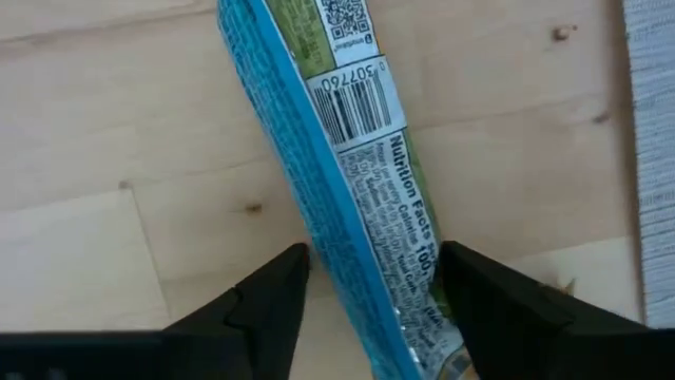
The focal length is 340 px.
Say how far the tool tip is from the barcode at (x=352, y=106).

48 mm

